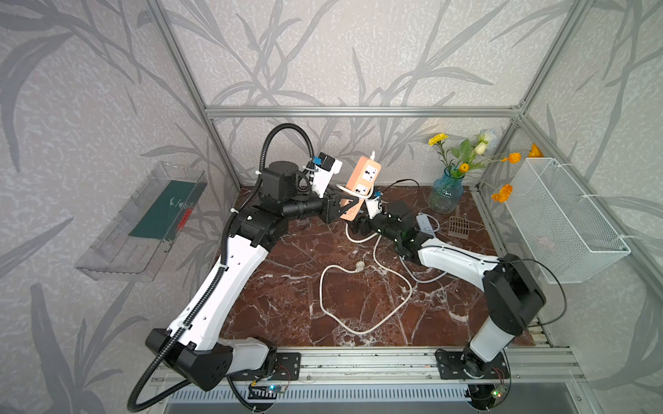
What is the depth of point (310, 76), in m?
0.882
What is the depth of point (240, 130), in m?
1.038
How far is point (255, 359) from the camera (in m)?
0.623
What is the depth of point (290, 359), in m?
0.766
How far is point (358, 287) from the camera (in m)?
0.909
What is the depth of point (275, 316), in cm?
85.1
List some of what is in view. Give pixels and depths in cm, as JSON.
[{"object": "blue glass vase", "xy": [445, 194], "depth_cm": 104.8}, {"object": "green book in tray", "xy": [165, 218], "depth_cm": 68.1}, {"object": "brown slotted plastic scoop", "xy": [459, 226], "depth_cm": 105.1}, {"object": "aluminium frame back bar", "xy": [316, 112], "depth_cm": 137.5}, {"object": "artificial flower bouquet", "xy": [459, 161], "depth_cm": 102.5}]
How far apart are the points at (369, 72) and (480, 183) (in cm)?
76.3
